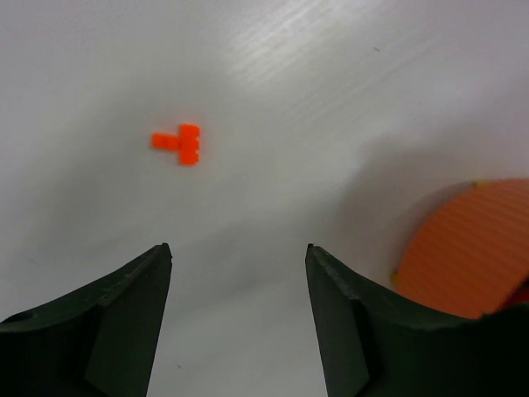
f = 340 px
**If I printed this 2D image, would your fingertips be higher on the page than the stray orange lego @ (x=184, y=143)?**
No

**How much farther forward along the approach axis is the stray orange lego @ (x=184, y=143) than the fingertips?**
Approx. 7.9 cm

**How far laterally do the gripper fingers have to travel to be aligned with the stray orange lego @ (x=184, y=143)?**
Left: 3.3 cm

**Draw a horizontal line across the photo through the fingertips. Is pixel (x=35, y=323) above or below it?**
Below

